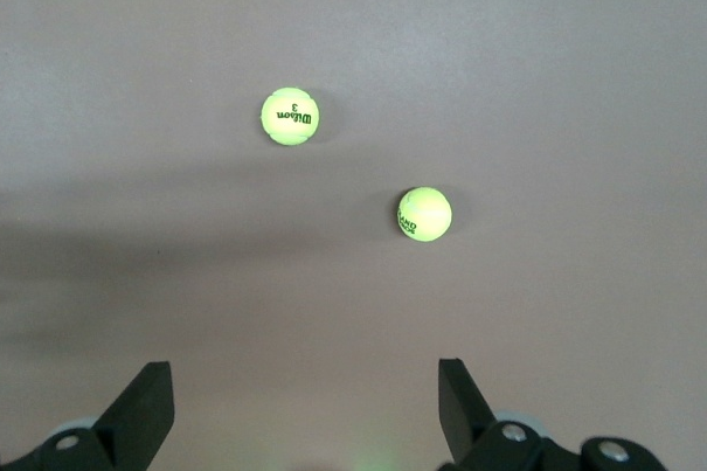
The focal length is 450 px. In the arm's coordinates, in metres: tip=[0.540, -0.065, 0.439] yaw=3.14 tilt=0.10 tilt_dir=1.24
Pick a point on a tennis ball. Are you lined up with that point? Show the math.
Tennis ball: pixel (290, 116)
Spot straight below the gripper: (335, 176)
Offset right in the image ≈ -0.049 m
Offset up in the image ≈ 0.081 m
Image right, in the arm's axes = (cos(yaw), sin(yaw)) = (cos(3.14), sin(3.14)) = (-1.000, 0.002)
Image up, in the arm's axes = (-sin(yaw), cos(yaw)) = (-0.002, -1.000)
Move = offset right × image right + offset up × image up = -0.049 × (-1.000, 0.002) + 0.081 × (-0.002, -1.000) = (0.049, -0.081) m
New position = tip + move = (0.540, -0.065) + (0.049, -0.081) = (0.589, -0.146) m
Length of the move = √(0.049² + (-0.081)²) = 0.095 m
Lined up (within 0.02 m)? 0.095 ≥ 0.02, so no
